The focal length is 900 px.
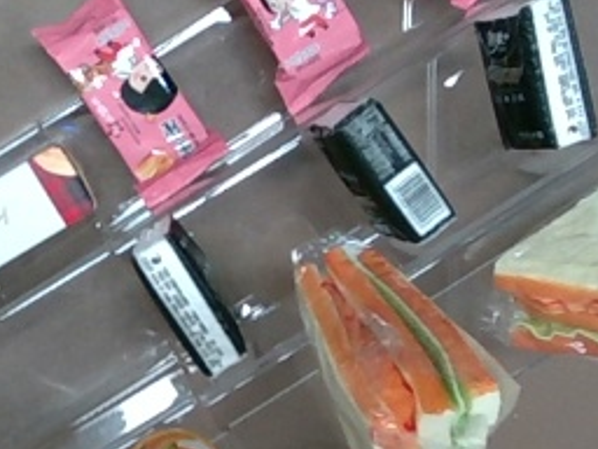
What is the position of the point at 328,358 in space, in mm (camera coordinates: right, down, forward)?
(11, 58, 397)

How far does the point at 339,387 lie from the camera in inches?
14.96

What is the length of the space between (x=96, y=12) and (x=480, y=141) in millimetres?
263

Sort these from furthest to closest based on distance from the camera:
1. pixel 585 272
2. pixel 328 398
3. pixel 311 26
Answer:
pixel 328 398 > pixel 311 26 > pixel 585 272

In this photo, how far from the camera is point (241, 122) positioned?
0.579 meters

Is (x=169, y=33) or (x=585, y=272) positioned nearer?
(x=585, y=272)

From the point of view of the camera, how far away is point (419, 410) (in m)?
0.356

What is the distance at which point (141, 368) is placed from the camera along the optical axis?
1.885 feet

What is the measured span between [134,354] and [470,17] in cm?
30.4

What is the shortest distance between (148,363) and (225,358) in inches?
5.69

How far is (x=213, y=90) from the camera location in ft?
1.885

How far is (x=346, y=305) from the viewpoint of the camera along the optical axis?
1.364 feet

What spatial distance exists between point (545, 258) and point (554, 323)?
1.30 inches

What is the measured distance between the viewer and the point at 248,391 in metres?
0.593

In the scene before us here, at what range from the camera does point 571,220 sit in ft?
1.488

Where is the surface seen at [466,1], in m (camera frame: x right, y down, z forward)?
(0.094, -0.129, 0.551)

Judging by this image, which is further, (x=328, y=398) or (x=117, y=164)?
(x=328, y=398)

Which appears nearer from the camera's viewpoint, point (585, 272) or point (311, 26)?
point (585, 272)

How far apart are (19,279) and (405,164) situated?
25.3 cm

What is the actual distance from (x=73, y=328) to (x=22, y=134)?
12.8cm

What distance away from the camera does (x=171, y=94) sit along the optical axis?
0.504 meters

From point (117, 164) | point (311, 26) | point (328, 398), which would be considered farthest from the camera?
point (328, 398)

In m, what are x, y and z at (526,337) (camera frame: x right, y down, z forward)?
(0.106, 0.055, 0.455)
